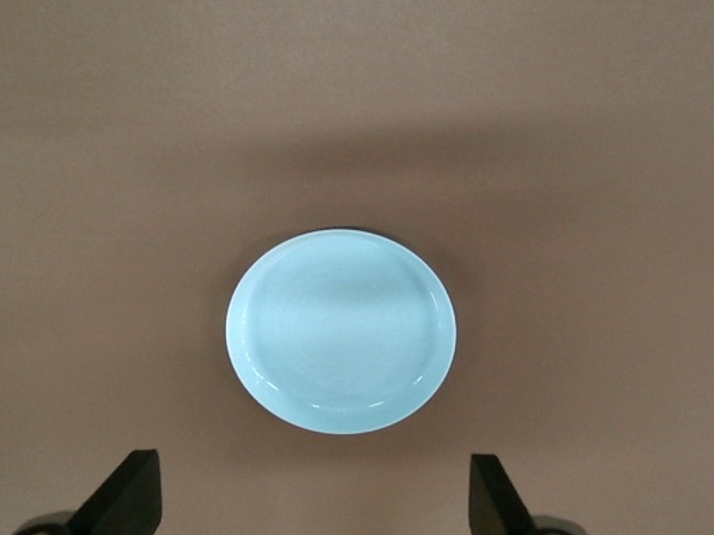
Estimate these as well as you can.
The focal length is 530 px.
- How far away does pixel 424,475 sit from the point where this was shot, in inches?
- 19.4 in.
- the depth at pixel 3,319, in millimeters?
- 437 mm.
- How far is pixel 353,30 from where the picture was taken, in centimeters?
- 36.0 cm.
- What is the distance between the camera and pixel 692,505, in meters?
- 0.503 m.
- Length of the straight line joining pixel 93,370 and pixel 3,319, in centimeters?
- 8.4 cm.
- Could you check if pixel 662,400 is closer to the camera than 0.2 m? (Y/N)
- N.
